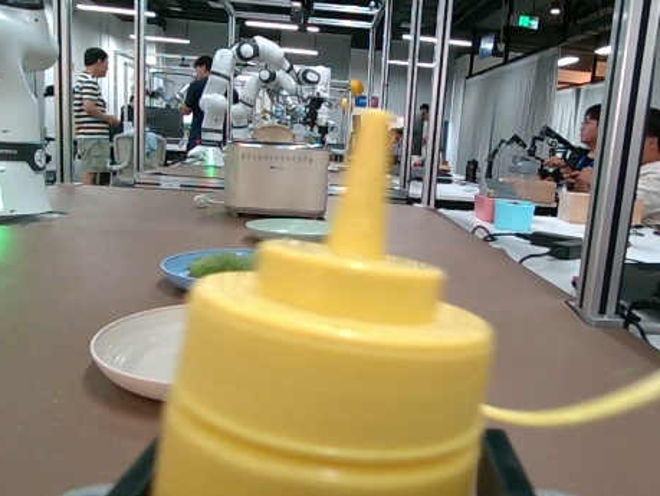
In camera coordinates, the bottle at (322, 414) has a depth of 3.6 inches.
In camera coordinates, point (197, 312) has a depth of 4.0 inches.
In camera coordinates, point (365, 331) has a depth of 3.7 inches.
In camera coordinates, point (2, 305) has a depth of 24.2 inches.
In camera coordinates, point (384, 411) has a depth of 3.7 inches.
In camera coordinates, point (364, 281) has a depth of 3.8 inches.
